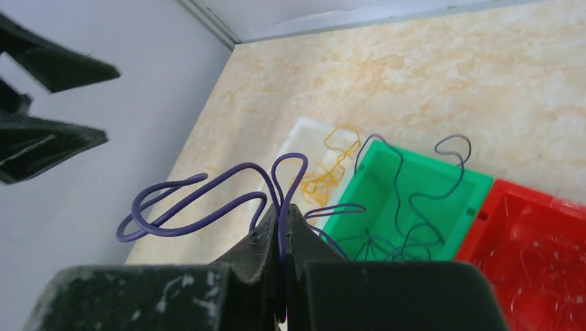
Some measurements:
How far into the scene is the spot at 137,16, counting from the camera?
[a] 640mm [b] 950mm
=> [a] 640mm
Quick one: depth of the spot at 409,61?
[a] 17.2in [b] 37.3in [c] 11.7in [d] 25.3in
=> [a] 17.2in
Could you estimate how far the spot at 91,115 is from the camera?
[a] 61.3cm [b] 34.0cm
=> [a] 61.3cm
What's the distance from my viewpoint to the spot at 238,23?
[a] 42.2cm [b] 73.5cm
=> [b] 73.5cm
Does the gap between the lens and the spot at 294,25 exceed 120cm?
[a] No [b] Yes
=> [a] No
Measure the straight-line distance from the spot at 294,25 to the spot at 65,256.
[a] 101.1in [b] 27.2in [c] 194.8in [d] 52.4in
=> [b] 27.2in
